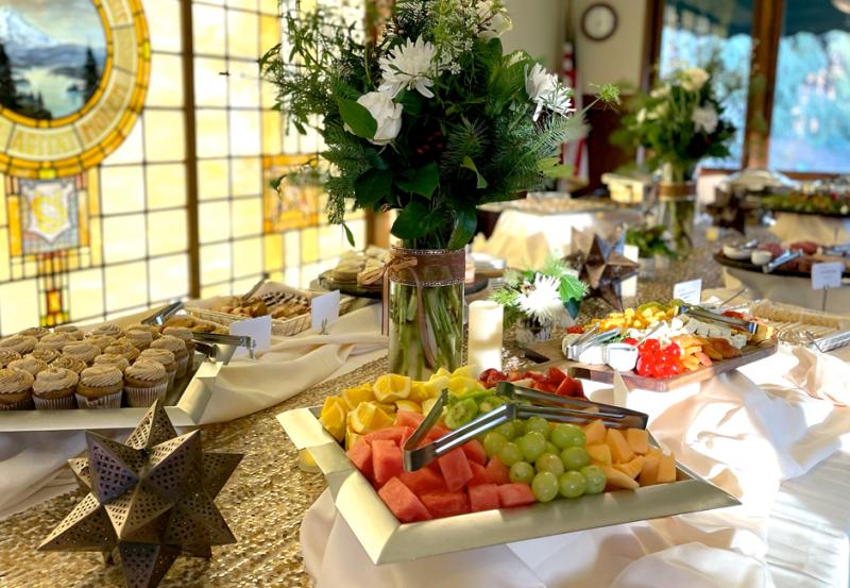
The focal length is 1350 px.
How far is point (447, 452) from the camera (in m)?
1.286
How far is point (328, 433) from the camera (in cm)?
142.5
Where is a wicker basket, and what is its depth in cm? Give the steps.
Pixel: (277, 324)
Edge pixels: (186, 309), (350, 307)
Apparent size = √((350 - 186)² + (309 - 307)²) = 164 px
Real size ≈ 24.6 cm
Depth = focal length · real size / apparent size = 1350 · 24.6 / 164 = 202.5 cm
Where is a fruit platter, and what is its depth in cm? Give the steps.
Pixel: (488, 460)
Edge pixels: (290, 438), (736, 502)
Apparent size = √((736 - 290)² + (502 - 438)²) = 451 px
Real size ≈ 44.0 cm
Depth = focal length · real size / apparent size = 1350 · 44.0 / 451 = 131.7 cm
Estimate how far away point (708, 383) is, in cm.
172.2
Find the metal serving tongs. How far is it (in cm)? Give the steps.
Pixel: (510, 414)
Edge pixels: (408, 439), (644, 414)
Apparent size = √((644 - 408)² + (439 - 414)²) = 237 px
Real size ≈ 23.4 cm
Depth = focal length · real size / apparent size = 1350 · 23.4 / 237 = 133.3 cm
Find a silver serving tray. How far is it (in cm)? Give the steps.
Pixel: (488, 522)
Edge pixels: (332, 493), (740, 503)
Apparent size = √((740 - 332)² + (503 - 493)²) = 408 px
Real size ≈ 38.5 cm
Depth = focal length · real size / apparent size = 1350 · 38.5 / 408 = 127.4 cm
